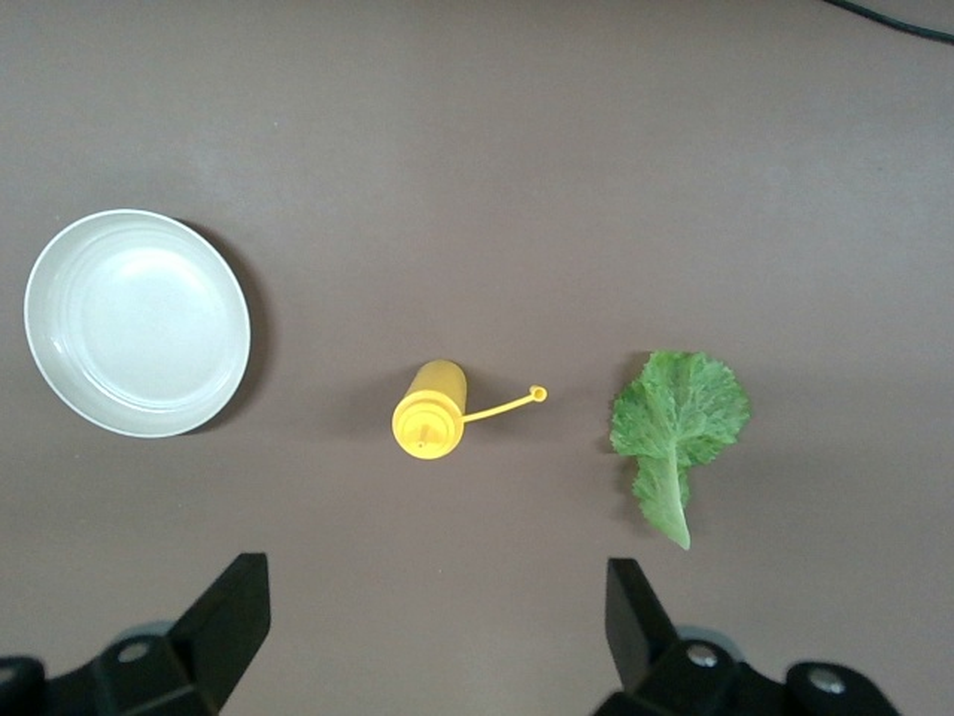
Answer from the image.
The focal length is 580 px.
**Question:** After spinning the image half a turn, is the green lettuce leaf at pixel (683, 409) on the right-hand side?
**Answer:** no

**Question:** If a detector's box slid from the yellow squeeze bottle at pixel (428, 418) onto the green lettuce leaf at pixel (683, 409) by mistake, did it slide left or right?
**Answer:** right

